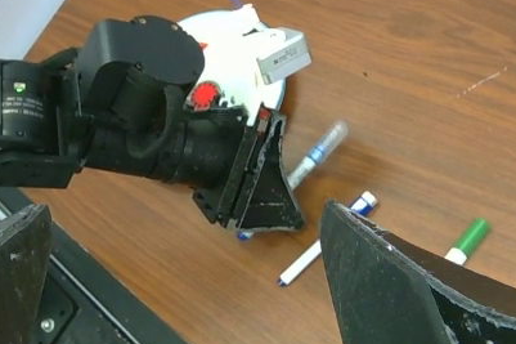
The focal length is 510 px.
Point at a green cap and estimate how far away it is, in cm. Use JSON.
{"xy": [470, 238], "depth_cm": 38.6}
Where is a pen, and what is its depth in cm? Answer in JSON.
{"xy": [299, 264], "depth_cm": 44.1}
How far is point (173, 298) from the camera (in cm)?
49.5
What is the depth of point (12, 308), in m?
0.12
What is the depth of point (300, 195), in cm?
47.3
